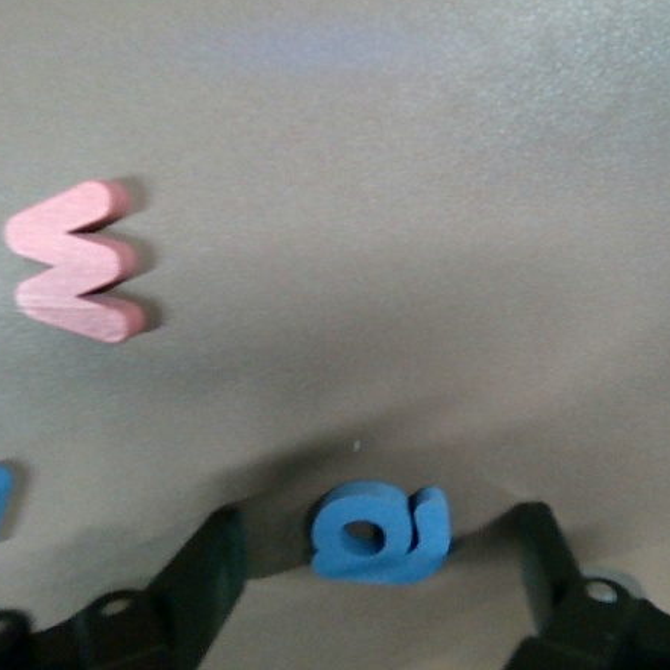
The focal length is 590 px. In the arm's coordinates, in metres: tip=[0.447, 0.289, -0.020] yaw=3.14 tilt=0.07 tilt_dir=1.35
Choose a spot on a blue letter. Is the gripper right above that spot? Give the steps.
Blue letter: at (381, 532)
Where the gripper would land: (381, 522)
Error right in the image: about 0.002 m
Error up in the image: about 0.007 m
Image right, in the arm's axes = (cos(yaw), sin(yaw)) = (cos(3.14), sin(3.14)) = (-1.000, 0.002)
Image up, in the arm's axes = (-sin(yaw), cos(yaw)) = (-0.002, -1.000)
Move = error right * image right + error up * image up = 0.002 * (-1.000, 0.002) + 0.007 * (-0.002, -1.000) = (-0.002, -0.007) m
Target = tip + move = (0.447, 0.289) + (-0.002, -0.007) = (0.445, 0.282) m
Distance to move = sqrt((-0.002)^2 + (-0.007)^2) = 0.007 m
Lined up (within 0.02 m)? 0.007 < 0.02, so yes
